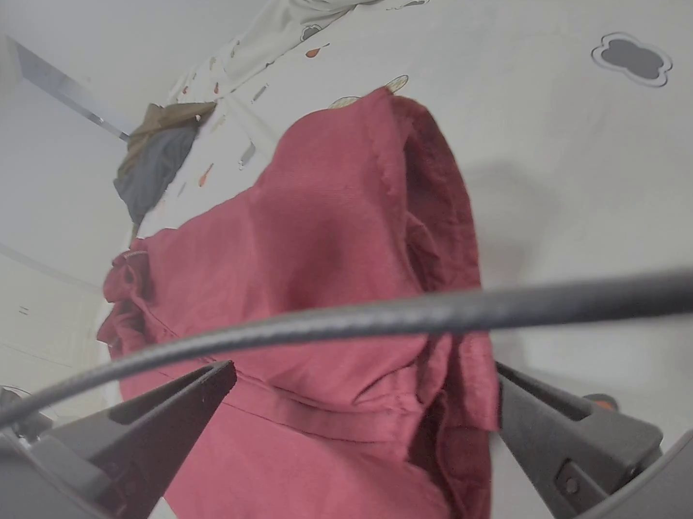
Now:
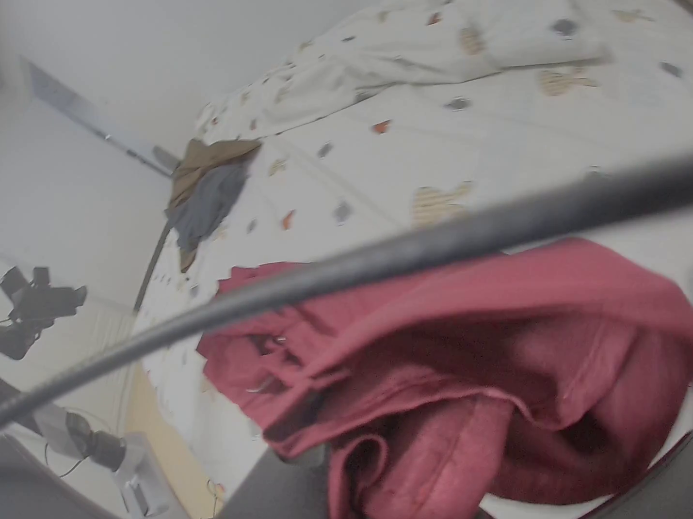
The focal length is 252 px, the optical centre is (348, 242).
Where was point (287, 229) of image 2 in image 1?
[202, 185]
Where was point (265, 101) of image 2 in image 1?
[225, 59]
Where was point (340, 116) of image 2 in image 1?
[285, 57]
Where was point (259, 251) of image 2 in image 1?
[177, 215]
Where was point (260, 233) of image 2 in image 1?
[184, 194]
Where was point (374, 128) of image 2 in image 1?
[307, 54]
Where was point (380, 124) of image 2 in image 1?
[316, 49]
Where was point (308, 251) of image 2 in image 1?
[208, 208]
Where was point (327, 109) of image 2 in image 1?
[275, 53]
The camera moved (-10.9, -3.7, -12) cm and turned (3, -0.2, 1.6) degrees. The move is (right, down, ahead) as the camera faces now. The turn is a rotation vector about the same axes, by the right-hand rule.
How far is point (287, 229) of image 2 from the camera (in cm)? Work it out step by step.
Same point in image 1: (202, 185)
Lens distortion: too large to triangulate
Estimated depth ≈ 47.4 cm
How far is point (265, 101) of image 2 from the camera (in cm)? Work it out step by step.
Same point in image 1: (225, 59)
Lens distortion: too large to triangulate
Estimated depth ≈ 78.1 cm
